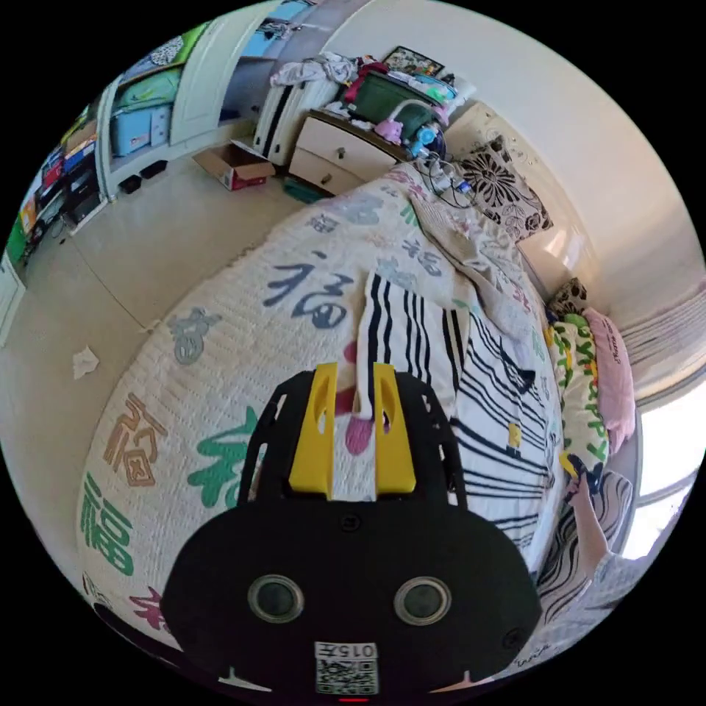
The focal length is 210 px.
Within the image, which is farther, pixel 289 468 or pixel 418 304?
pixel 418 304

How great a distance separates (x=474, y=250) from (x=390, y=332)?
0.38 metres

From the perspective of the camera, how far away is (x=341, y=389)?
0.22 meters

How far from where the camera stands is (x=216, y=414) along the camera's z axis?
161mm

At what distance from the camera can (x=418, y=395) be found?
0.09 m

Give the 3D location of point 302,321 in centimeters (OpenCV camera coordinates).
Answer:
(-6.1, -4.3, 23.0)

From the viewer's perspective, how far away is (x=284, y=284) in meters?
0.24

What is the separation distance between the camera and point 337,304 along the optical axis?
0.26 meters

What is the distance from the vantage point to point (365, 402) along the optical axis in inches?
8.63

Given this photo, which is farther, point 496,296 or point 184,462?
point 496,296

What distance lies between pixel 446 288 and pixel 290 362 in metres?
0.35

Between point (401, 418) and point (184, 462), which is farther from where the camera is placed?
point (184, 462)

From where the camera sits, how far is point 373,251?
32.6 cm

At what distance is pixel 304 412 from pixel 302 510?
0.144 ft

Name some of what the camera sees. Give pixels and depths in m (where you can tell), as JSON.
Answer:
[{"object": "floral pillow", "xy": [504, 193]}, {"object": "bedspread", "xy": [220, 354], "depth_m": 0.181}, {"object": "cardboard box", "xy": [234, 165]}]

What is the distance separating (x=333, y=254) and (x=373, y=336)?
0.470ft

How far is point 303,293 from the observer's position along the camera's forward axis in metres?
0.24

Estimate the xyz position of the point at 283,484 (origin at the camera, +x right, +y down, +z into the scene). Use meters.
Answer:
(-0.025, 0.042, 0.060)
